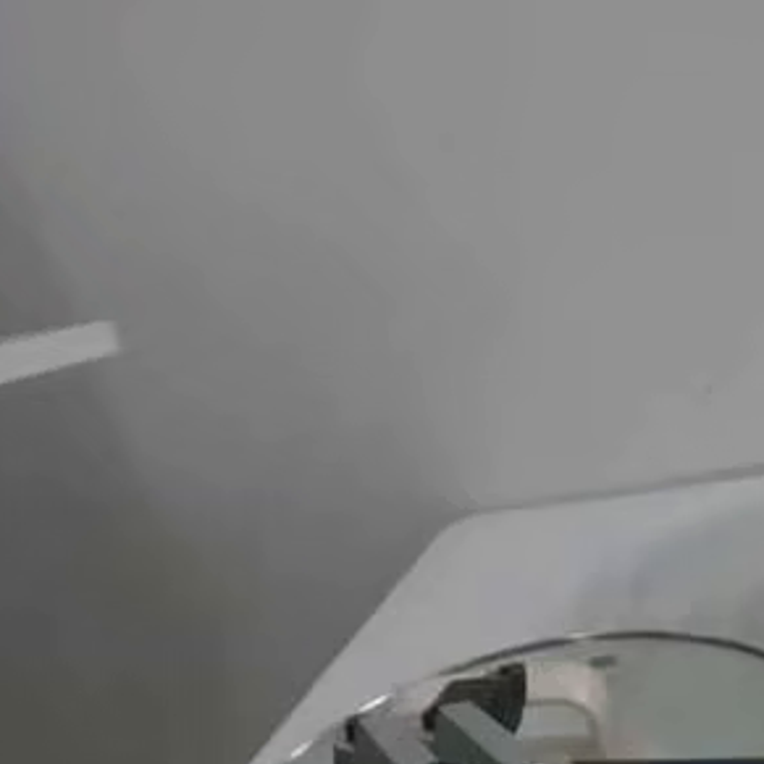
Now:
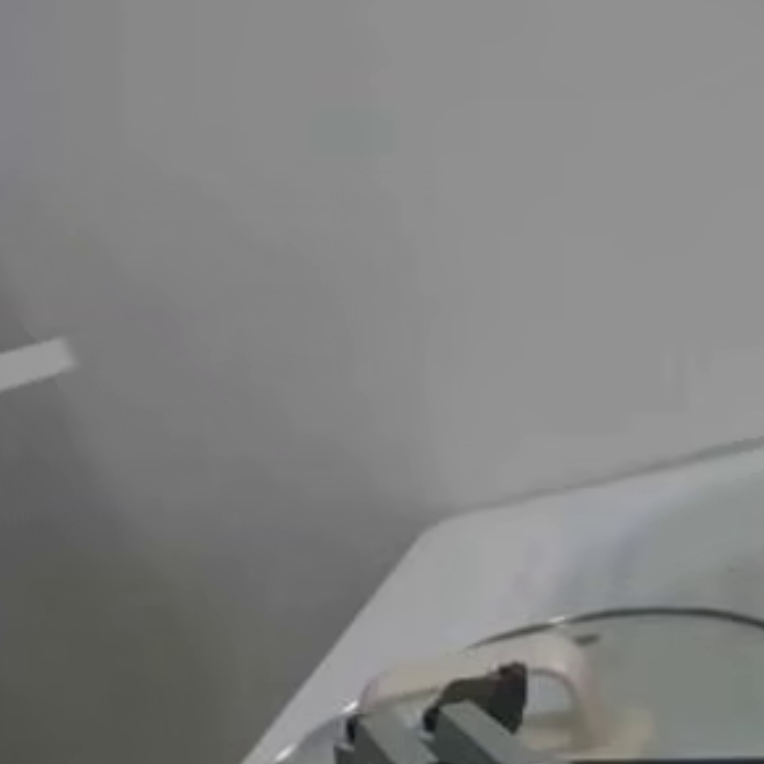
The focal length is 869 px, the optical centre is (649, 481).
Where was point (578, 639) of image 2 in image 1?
[595, 661]
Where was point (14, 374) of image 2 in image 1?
[60, 359]
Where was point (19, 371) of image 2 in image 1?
[65, 356]
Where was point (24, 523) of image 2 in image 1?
[53, 493]
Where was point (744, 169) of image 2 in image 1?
out of view
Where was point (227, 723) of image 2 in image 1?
[236, 702]
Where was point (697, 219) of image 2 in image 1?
[738, 243]
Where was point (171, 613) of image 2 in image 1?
[190, 591]
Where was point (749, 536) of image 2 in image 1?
out of view
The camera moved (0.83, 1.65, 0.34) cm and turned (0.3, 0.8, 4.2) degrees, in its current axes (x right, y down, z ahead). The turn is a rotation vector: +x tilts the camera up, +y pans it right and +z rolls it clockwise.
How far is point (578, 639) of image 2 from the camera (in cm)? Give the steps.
Match in image 1: (595, 661)
Lens distortion: small
With the camera's turn undone = (595, 661) rotated by (-0.3, -0.8, -4.2) degrees = (596, 670)
Disparity in y = 670 - 639 = 31 px
Pixels from centre = 670 - 481 = 189 px
Depth = (focal length × move down - pixels from centre × move ahead) / disparity = (869 × 1.65 - 189 × 0.34) / 31 = (1433.85 - 64.26) / 31 = 1369.59 / 31 = 44.2 cm
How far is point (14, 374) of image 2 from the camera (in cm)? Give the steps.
Match in image 1: (60, 359)
Lens distortion: too large to triangulate
Estimated depth ≈ 43.7 cm
